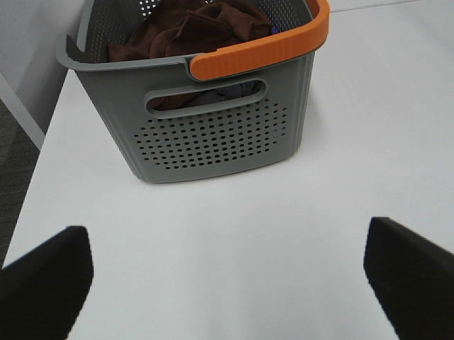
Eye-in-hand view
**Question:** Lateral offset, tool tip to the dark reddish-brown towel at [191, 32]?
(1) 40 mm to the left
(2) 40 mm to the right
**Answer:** 1

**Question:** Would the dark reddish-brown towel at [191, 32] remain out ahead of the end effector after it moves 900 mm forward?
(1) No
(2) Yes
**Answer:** 1

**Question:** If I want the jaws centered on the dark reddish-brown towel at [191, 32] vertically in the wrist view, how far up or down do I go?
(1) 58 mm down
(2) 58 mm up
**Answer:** 2

